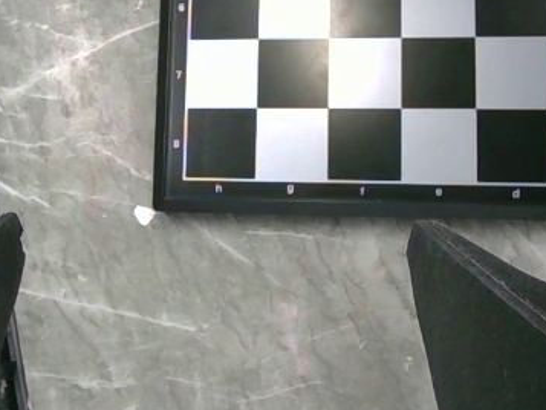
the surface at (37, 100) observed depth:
320 mm
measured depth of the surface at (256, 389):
308 mm
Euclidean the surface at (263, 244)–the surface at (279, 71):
79 mm
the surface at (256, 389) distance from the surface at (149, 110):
139 mm
